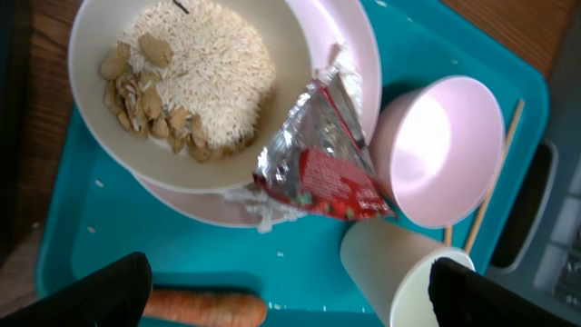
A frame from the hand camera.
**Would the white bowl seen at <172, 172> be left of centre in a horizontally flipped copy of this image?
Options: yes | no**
no

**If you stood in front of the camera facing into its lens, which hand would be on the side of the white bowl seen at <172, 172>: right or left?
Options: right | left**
right

